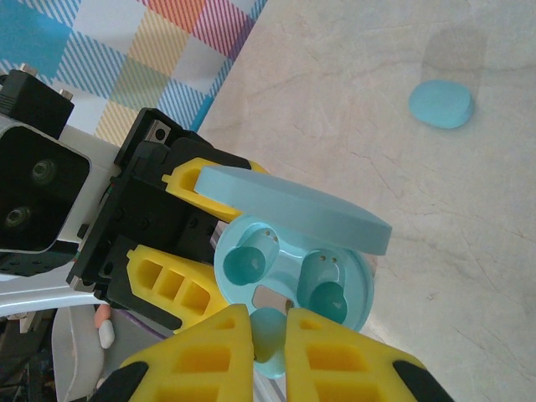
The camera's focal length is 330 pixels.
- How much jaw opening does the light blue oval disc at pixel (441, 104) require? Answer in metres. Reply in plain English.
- 0.060 m wide.
